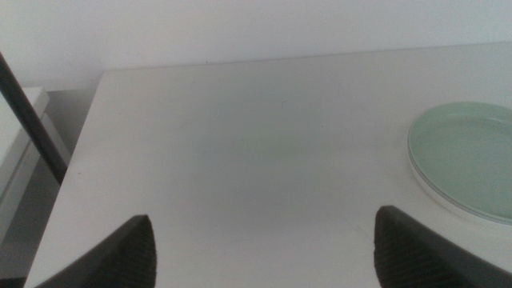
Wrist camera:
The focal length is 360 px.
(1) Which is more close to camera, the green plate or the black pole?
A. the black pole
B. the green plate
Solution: A
